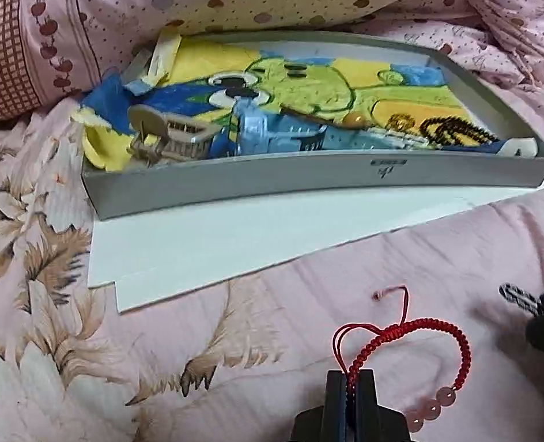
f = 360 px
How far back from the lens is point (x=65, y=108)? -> 31.4 cm.
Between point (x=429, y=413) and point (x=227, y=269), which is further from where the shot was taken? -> Point (x=227, y=269).
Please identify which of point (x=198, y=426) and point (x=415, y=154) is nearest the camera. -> Point (x=198, y=426).
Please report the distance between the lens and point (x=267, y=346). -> 14.2 cm.
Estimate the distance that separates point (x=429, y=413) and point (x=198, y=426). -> 9.0 cm.
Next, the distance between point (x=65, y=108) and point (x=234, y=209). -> 25.6 cm.
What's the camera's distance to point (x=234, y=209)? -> 20.5 cm.
